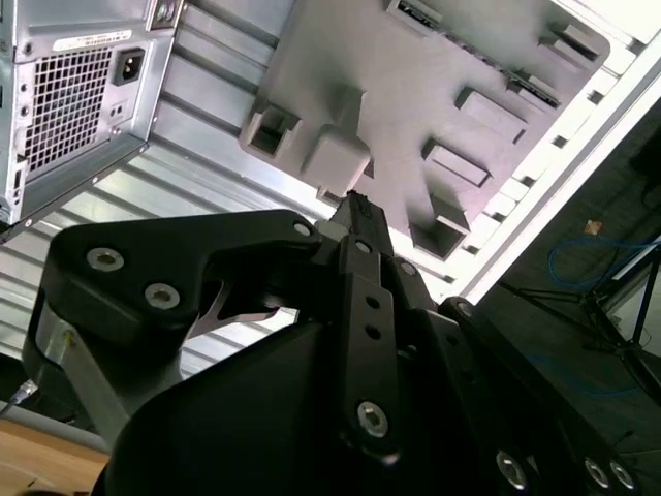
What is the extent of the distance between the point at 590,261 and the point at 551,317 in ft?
0.763

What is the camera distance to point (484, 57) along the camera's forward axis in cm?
29.6

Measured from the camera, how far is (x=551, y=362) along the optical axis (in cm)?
148.9

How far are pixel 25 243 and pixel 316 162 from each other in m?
0.386

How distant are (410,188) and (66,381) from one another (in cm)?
31.0

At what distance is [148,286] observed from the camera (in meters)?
0.076

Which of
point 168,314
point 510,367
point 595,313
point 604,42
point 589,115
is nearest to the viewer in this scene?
point 168,314

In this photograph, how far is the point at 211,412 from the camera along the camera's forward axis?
6.2 centimetres

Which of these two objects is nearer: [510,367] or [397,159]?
[510,367]

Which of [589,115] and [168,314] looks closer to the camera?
[168,314]

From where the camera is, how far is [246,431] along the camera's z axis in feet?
0.203

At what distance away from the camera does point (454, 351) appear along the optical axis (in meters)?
0.092

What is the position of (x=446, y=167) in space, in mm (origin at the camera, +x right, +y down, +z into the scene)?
(96, -63, 334)

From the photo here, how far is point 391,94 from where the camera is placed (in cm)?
31.8

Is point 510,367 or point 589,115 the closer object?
point 510,367

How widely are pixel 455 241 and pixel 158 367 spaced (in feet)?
0.985

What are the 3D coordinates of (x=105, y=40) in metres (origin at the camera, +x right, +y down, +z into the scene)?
(-0.123, -0.112, 0.223)

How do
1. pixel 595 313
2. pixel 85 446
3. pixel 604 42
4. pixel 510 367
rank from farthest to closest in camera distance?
pixel 595 313 > pixel 85 446 > pixel 604 42 > pixel 510 367

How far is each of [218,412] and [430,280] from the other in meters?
0.370

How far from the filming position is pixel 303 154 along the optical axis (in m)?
0.348

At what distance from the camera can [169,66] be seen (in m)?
0.327

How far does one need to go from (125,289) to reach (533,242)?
1356 millimetres

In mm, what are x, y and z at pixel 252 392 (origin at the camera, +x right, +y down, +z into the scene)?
(-13, 25, 68)
